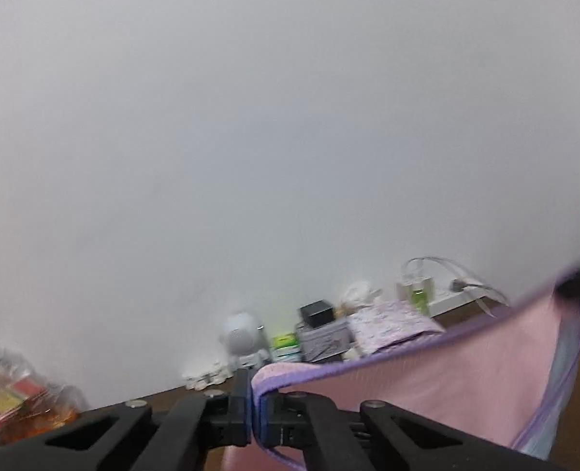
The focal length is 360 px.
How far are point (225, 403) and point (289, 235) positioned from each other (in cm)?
60.3

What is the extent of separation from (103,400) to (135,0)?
0.875 metres

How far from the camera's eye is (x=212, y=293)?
69.5 centimetres

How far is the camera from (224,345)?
684 millimetres

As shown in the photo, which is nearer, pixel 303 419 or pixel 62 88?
pixel 303 419

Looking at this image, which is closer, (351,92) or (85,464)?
(85,464)

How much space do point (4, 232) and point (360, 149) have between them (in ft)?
2.496

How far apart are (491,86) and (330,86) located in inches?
15.27

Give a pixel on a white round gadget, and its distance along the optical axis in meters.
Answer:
(244,337), 0.659 meters

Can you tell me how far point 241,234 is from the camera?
69.1cm

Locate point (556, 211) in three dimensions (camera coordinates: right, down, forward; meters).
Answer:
(0.674, -0.089, 0.742)

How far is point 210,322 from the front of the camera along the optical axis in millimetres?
700

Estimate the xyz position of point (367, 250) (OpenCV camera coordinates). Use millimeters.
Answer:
(155, 28, 721)

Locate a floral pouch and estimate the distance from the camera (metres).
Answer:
(389, 325), 0.492 metres

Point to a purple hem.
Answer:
(391, 355)

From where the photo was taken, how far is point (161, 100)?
64.0 cm

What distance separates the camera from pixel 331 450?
0.068m

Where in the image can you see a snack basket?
(17, 403)

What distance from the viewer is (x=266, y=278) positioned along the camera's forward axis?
0.707 meters

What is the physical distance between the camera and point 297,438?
0.092 m
